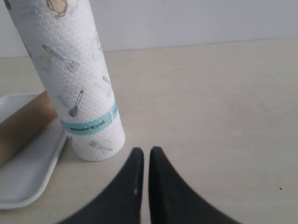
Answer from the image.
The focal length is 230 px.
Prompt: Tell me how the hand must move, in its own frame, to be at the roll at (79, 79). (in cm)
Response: left by 7.6 cm, up by 0.4 cm and forward by 15.4 cm

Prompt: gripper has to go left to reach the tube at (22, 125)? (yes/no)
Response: yes

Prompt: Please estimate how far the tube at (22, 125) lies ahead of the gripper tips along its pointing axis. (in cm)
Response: 23.8 cm

